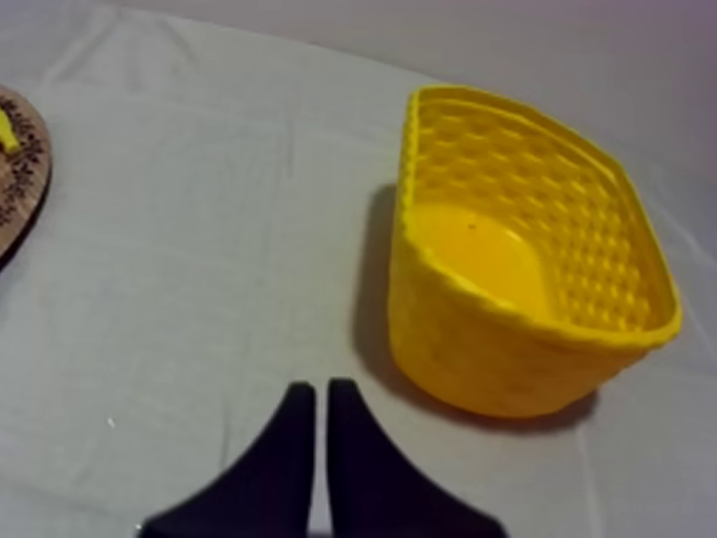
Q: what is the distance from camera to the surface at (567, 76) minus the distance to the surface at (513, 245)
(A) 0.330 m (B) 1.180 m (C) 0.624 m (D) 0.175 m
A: D
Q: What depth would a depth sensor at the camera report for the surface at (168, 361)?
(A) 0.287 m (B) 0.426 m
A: A
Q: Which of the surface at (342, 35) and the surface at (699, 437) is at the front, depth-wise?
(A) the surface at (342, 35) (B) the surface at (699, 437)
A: B
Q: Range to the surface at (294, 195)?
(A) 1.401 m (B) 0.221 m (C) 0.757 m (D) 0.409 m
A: D
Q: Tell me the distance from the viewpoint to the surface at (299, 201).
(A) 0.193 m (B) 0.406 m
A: B
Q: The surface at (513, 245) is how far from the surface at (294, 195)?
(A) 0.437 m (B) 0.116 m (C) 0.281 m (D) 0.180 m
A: D
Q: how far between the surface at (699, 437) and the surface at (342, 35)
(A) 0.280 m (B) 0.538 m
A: B
